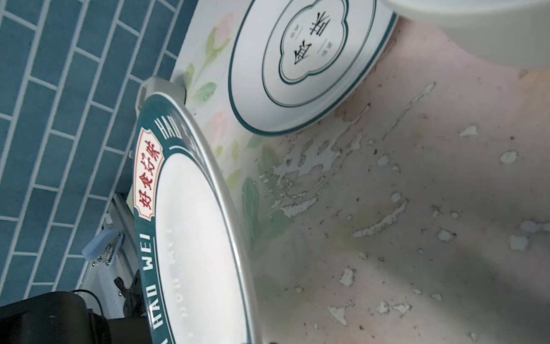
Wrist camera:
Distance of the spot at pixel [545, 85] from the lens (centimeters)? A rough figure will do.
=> Approximately 15 cm.
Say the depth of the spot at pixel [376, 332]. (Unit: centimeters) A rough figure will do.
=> 17 cm or so.
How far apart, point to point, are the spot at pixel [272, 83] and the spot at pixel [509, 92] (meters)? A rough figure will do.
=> My estimate is 0.18 m.
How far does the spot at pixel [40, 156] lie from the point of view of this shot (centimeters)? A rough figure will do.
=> 43 cm, roughly.
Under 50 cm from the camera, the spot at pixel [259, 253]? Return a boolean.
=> True
